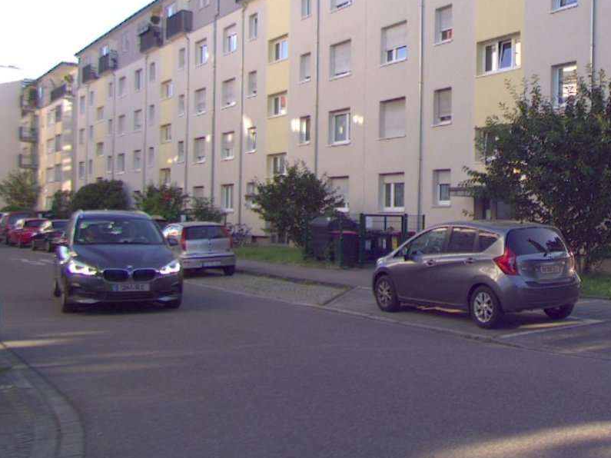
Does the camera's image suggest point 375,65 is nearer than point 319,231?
No

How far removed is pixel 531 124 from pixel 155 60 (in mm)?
39632

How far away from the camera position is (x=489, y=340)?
989 cm

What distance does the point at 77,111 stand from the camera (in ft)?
234

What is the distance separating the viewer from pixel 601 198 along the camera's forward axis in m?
15.9

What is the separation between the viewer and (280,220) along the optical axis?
2769cm

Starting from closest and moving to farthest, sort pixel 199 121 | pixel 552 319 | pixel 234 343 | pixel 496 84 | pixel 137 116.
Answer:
pixel 234 343 < pixel 552 319 < pixel 496 84 < pixel 199 121 < pixel 137 116

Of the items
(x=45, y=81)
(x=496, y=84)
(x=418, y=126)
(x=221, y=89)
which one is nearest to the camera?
(x=496, y=84)

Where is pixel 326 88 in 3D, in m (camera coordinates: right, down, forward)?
(0.92, -5.79, 33.06)

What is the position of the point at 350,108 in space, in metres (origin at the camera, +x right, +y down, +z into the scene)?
(1.87, -4.72, 31.36)

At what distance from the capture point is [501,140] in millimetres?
16501

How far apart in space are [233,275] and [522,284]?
12573 mm

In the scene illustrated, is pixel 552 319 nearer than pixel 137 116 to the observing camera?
Yes

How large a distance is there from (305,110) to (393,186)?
7.48 meters

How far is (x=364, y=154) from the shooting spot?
99.5ft

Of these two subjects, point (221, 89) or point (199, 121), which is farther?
point (199, 121)

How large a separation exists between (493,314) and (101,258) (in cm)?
623

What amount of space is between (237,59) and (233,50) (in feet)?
2.84

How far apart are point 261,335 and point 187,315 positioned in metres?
2.45

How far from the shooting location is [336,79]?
106 ft

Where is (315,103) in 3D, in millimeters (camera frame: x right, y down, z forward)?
(484, -5286, 33755)

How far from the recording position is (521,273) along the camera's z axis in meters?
10.4

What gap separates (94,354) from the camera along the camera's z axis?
351 inches
